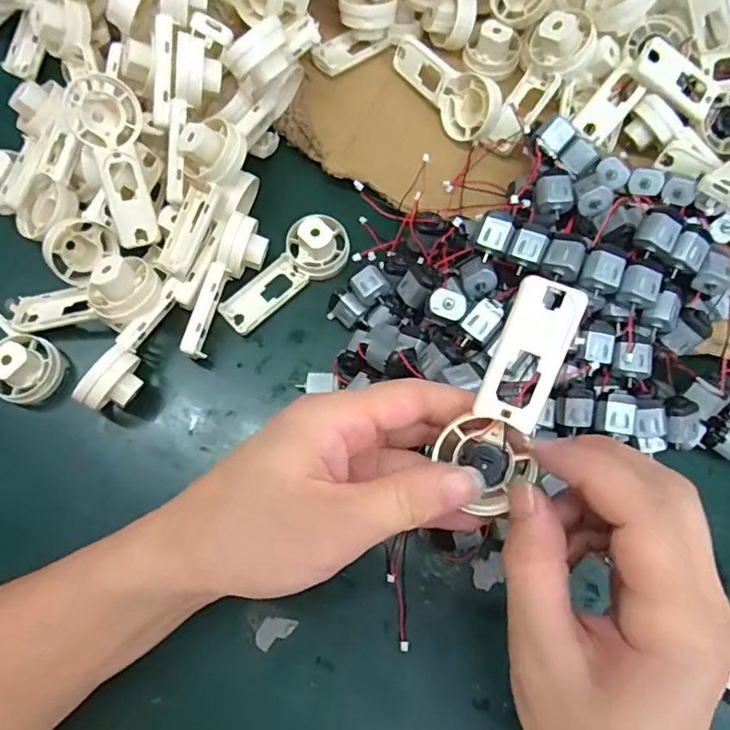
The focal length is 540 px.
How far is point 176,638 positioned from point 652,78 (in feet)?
1.407

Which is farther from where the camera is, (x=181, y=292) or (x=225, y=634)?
(x=181, y=292)

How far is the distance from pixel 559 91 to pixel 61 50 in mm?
327

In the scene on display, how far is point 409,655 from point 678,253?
25.7 cm

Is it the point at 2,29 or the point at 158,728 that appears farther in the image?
the point at 2,29

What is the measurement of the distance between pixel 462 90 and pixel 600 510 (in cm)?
29.2

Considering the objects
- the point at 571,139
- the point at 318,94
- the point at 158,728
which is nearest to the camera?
the point at 158,728

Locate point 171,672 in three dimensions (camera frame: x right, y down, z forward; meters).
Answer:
(-0.101, 0.161, 0.282)

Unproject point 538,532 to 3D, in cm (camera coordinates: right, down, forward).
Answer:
(6.2, 5.9, 19.1)

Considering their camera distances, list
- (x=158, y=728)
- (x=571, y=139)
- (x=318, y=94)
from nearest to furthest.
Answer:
1. (x=158, y=728)
2. (x=571, y=139)
3. (x=318, y=94)

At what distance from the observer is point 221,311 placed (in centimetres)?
33.9

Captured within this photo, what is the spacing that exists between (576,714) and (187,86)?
343 mm

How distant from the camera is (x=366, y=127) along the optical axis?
376 mm

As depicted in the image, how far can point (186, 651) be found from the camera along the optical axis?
0.285 metres

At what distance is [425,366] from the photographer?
281mm

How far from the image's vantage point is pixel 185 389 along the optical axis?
0.333m

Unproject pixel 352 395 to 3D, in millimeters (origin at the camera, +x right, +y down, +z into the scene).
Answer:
(-5, 12, 210)

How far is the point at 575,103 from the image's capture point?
1.187ft

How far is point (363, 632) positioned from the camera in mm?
294

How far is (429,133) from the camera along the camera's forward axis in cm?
37.6

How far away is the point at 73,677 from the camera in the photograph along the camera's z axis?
22.2 cm

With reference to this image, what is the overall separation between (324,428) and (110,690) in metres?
0.198

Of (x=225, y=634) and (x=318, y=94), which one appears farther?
(x=318, y=94)
